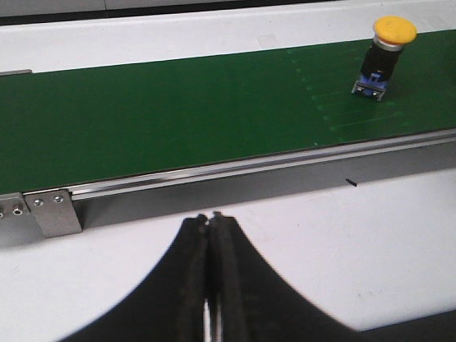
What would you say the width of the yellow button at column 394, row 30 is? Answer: About 36 millimeters.
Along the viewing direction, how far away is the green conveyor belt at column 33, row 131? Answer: About 367 millimeters from the camera.
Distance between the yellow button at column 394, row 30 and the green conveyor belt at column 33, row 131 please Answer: Around 338 millimeters, point to point.
